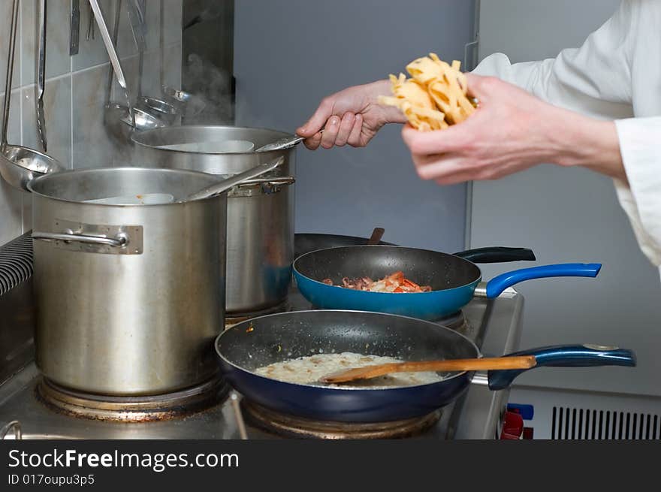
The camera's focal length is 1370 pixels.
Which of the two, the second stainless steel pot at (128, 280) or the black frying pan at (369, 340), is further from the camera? The black frying pan is the farther one.
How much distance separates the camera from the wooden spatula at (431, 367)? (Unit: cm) Roughly 149.0 cm from the viewpoint.
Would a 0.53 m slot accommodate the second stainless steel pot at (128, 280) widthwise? yes
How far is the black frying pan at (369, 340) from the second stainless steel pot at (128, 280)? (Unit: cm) Just about 35.0 cm.
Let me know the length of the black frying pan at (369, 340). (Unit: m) I make the black frying pan at (369, 340) about 0.478 m.
